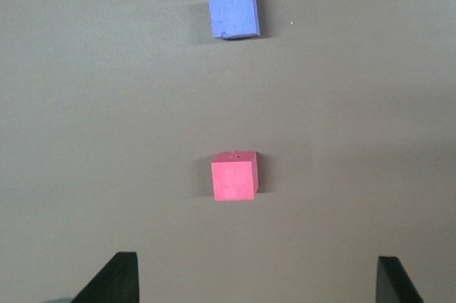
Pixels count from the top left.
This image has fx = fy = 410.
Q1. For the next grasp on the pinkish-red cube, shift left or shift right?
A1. Left.

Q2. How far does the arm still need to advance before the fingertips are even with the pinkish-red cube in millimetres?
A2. 429 mm.

